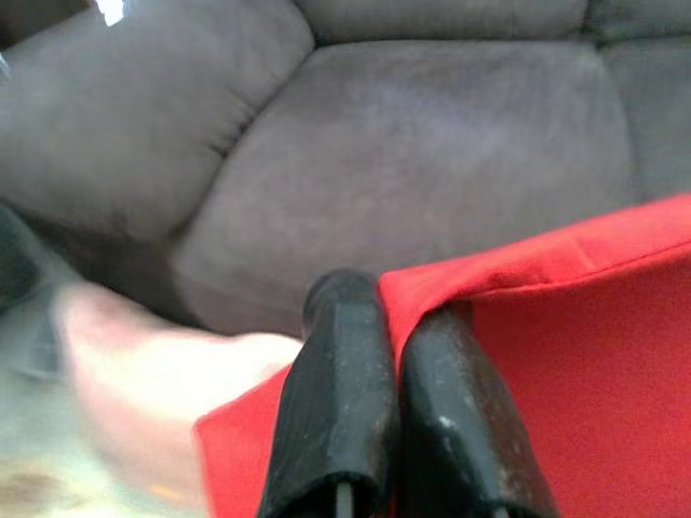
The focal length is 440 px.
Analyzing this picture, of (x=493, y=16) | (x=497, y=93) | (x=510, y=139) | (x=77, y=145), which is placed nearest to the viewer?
(x=77, y=145)

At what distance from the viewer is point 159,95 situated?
49.3 centimetres

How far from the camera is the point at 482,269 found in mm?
70

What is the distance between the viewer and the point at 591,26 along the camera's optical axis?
0.69 metres

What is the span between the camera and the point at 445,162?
48.1cm

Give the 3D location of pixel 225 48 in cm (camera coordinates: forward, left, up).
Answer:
(59.1, 16.8, 28.8)

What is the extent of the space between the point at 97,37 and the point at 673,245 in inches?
24.88

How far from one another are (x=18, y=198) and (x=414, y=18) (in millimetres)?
616

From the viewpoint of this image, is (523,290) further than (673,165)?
No

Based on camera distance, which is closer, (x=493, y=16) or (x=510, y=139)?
(x=510, y=139)

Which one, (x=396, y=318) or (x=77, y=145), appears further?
(x=77, y=145)

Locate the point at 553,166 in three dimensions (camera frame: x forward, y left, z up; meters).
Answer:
(0.464, -0.218, 0.099)

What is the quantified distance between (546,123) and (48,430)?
986mm

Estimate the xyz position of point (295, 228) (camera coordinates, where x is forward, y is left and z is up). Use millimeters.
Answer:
(477, 58, 34)

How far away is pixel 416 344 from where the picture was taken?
0.06m

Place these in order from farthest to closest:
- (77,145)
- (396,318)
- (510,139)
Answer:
1. (510,139)
2. (77,145)
3. (396,318)

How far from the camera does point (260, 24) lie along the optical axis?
0.67m

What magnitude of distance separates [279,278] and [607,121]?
424 millimetres

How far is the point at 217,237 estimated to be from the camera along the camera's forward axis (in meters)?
0.50

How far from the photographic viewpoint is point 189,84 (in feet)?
1.72

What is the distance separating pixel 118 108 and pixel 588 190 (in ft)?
1.64

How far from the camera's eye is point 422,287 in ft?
0.23

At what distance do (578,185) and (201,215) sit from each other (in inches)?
16.29
